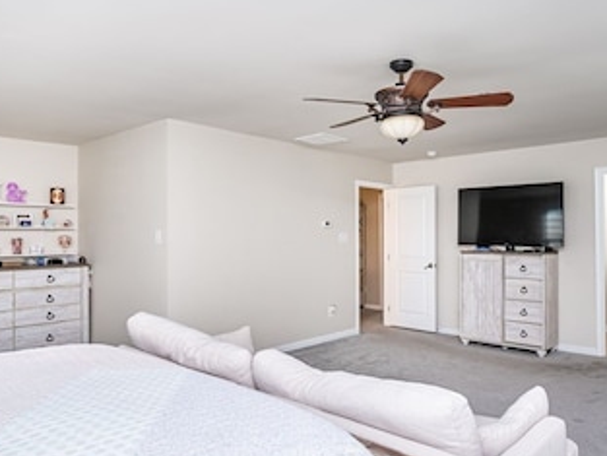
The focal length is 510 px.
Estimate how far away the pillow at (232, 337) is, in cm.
300.4
